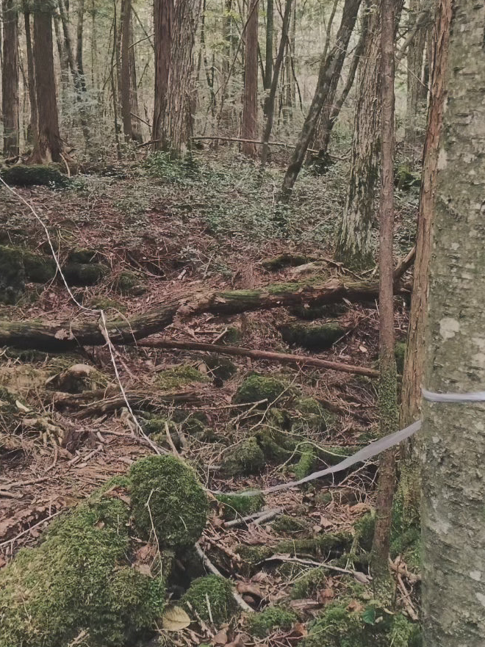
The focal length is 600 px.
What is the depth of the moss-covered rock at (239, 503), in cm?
303.3
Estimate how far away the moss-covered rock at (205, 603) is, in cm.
232.6
